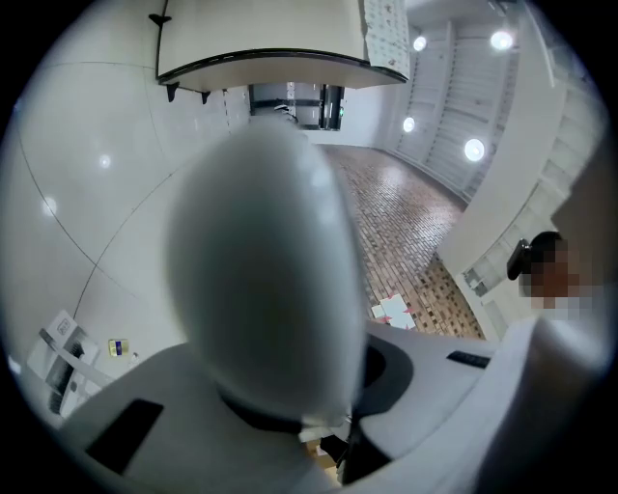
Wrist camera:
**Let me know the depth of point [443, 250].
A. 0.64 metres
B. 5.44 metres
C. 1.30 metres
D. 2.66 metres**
C

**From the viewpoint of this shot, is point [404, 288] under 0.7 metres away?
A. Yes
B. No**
B

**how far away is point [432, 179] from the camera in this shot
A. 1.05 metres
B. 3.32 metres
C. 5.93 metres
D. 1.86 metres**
B

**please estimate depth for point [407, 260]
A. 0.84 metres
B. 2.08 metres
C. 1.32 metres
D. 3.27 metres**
C

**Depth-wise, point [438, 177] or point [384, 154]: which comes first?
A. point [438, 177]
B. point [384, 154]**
A

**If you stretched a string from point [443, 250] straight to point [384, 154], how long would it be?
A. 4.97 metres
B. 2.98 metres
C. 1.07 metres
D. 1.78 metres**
A

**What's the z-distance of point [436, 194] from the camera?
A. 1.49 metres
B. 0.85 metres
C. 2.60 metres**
C

